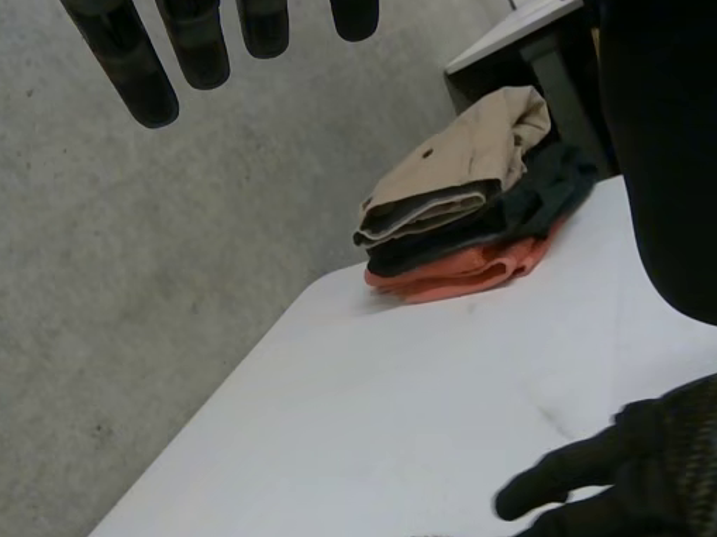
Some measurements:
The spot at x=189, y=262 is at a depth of 0.797 m.
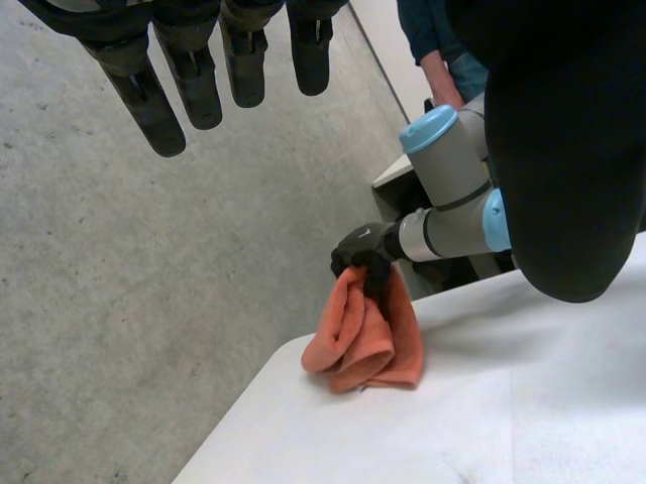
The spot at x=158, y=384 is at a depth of 0.686 m.
